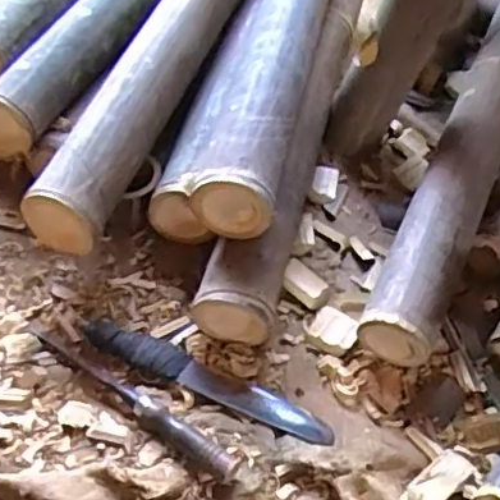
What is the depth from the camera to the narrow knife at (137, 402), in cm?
67.3
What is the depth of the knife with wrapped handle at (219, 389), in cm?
69.2
